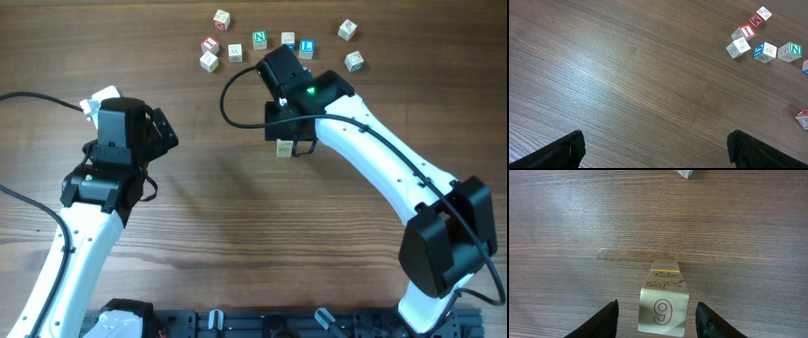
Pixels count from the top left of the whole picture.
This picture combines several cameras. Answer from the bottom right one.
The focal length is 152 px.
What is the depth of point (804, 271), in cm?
19.8
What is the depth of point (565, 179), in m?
0.208
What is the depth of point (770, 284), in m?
0.204
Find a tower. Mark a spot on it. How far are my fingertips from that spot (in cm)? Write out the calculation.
Where the fingertips would meet: pixel (656, 309), depth ~ 9.5 cm
Tower: pixel (664, 304), depth ~ 9.3 cm
Ahead = object depth - fingertip depth = 9.3 - 9.5 = -0.2 cm
Right of the fingertips ~ 0.5 cm
Down from the fingertips ~ -0.4 cm
Straight-line distance = sqrt(ahead**2 + right**2 + down**2) = sqrt((-0.2)**2 + 0.5**2 + (-0.4)**2) = 0.7 cm
